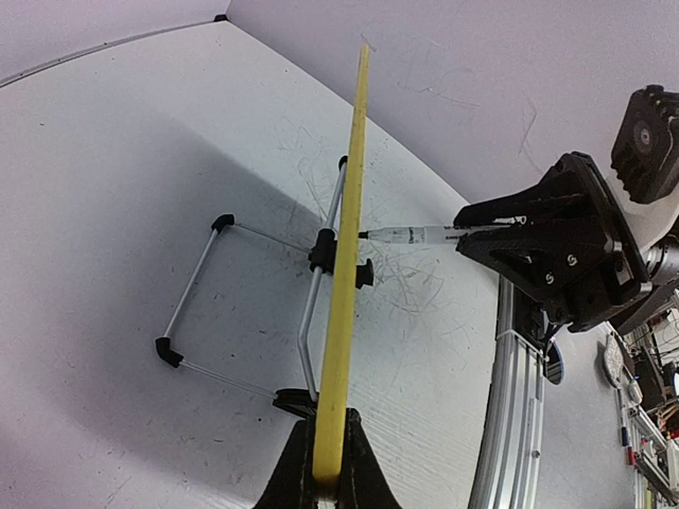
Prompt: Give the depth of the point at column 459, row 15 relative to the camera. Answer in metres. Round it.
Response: 0.50 metres

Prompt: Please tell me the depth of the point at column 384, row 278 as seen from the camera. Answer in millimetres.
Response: 422 millimetres

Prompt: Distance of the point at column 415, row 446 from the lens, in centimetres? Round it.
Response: 31 centimetres

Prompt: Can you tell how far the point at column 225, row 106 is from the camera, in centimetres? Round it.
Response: 46 centimetres

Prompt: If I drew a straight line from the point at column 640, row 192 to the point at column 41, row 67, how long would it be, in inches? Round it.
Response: 25 inches

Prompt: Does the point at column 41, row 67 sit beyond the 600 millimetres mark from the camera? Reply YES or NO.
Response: NO

